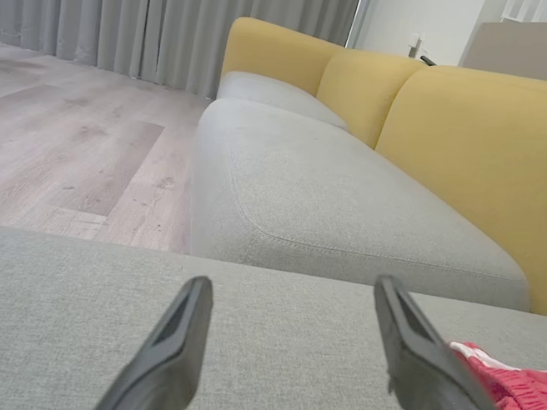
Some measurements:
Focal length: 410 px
the surface at (277, 245) range from camera = 56.2 cm
closer: the surface at (473, 173) or the surface at (444, 392) = The surface at (444, 392)
nearer item, the surface at (64, 72) vs the surface at (514, 324) = The surface at (514, 324)
which nearer the surface at (100, 18) or the surface at (350, 97) = The surface at (350, 97)
